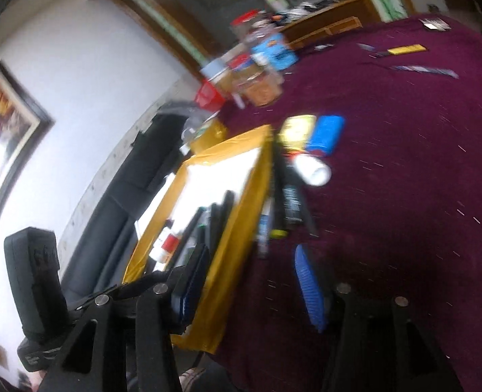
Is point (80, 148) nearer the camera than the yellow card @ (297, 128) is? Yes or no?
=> No
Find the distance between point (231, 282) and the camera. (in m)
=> It's 0.192 metres away.
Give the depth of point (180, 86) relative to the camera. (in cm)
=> That's 169.4 centimetres.
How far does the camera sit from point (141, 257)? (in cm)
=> 33.7 centimetres or so.
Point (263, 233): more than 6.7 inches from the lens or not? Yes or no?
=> Yes
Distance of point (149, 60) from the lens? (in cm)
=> About 146.7 centimetres from the camera.
